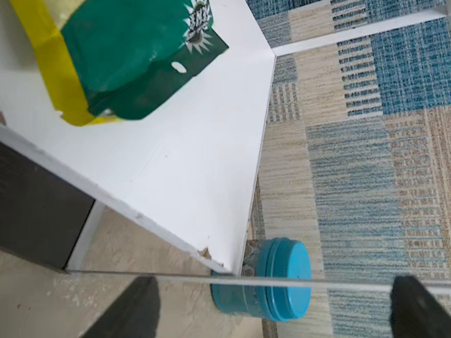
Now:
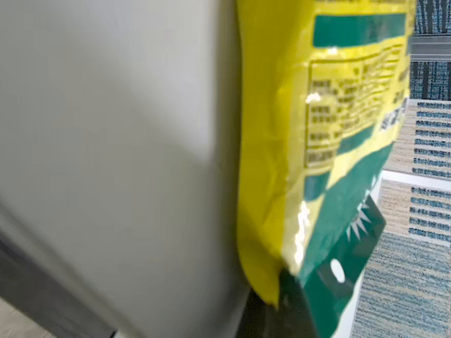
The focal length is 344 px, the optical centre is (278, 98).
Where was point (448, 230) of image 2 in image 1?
[379, 101]
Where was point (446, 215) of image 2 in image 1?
[374, 90]
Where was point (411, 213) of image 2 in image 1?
[347, 98]
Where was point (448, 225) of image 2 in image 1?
[378, 97]
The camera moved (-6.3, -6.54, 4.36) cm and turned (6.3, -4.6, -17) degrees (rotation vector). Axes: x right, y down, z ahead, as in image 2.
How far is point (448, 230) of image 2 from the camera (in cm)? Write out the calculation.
Same point in image 1: (379, 101)
Lens distortion: small, but non-square pixels can throw off triangulation
Depth by eye ≈ 54.1 cm
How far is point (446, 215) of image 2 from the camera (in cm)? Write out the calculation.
Same point in image 1: (374, 90)
Lens distortion: small, but non-square pixels can throw off triangulation
Depth by eye ≈ 54.8 cm
